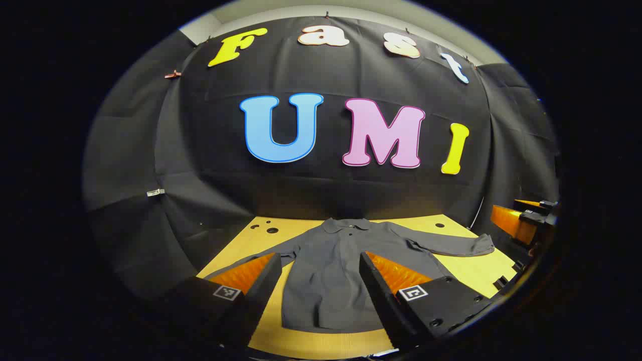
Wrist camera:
The range from the camera to the spot at (336, 302) is 0.287 m.
The range from the camera to the spot at (251, 243) is 0.562 m.
The range from the camera to the spot at (340, 75) is 0.481 m.
The range from the camera to the spot at (328, 171) is 0.653 m.
The range from the camera to the spot at (288, 241) is 0.571 m.
The range from the camera to the spot at (353, 110) is 0.530 m.
The z-distance from the camera to the spot at (322, 115) is 0.554 m.
